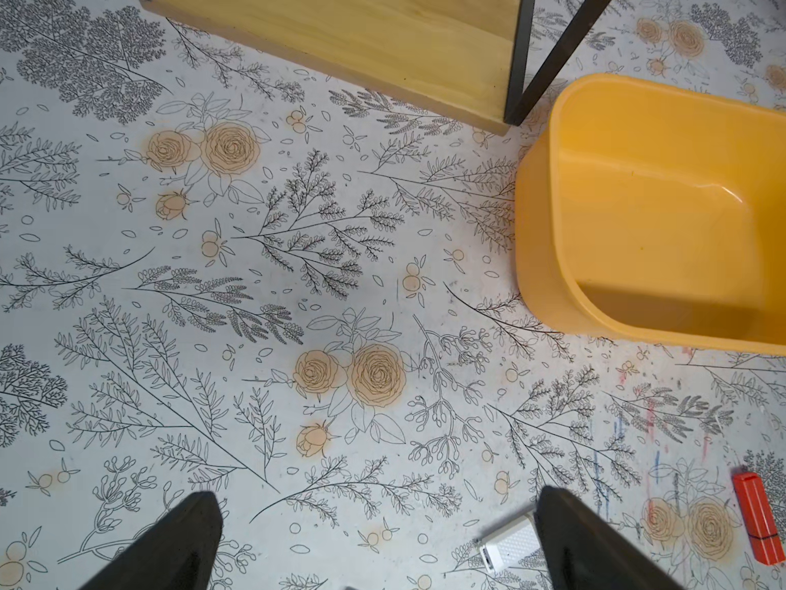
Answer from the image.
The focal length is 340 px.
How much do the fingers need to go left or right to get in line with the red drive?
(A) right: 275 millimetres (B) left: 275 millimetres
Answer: A
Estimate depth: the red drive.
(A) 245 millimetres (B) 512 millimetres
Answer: A
